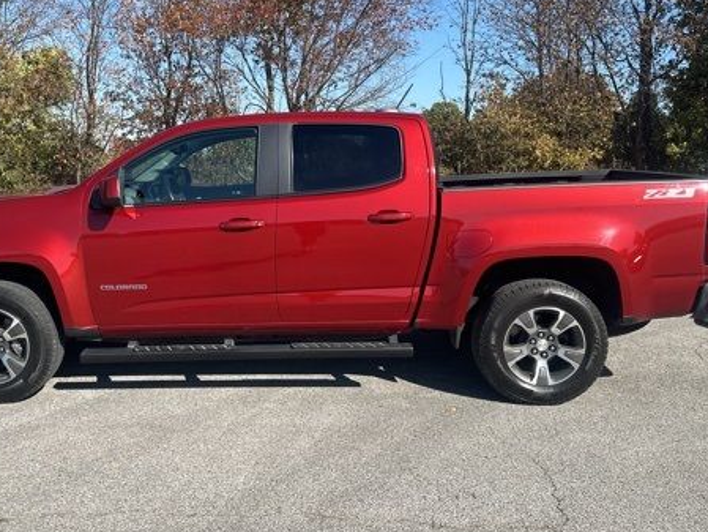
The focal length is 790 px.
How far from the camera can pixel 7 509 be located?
3.64m

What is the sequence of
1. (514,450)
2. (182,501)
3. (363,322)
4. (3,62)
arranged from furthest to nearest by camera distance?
(3,62), (363,322), (514,450), (182,501)

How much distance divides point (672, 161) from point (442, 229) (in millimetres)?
16079

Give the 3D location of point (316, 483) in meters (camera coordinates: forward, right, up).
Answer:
(3.97, -0.19, -1.08)

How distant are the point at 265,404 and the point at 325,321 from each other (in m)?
0.66

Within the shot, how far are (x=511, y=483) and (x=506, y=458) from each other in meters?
0.31

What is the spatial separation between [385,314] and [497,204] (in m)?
1.00

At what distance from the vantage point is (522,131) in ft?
57.9

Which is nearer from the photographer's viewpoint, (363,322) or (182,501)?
(182,501)

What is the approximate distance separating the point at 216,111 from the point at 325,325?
13.1 metres

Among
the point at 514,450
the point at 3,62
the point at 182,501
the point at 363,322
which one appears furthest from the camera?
the point at 3,62

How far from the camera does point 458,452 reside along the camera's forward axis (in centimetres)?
439

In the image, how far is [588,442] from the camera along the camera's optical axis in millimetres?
4559

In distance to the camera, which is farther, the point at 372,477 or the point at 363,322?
the point at 363,322

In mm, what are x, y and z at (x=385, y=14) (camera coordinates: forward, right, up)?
(16262, 644, 5160)

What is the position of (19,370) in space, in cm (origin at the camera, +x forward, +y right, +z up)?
(500, -215, -67)

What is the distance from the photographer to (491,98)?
1895cm

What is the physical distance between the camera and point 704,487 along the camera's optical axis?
4.00 m

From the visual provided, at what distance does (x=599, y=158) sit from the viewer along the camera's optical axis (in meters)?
18.6

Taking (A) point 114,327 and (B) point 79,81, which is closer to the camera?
(A) point 114,327

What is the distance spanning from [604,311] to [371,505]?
2566mm

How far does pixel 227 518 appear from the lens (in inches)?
142

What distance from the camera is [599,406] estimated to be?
17.0 ft
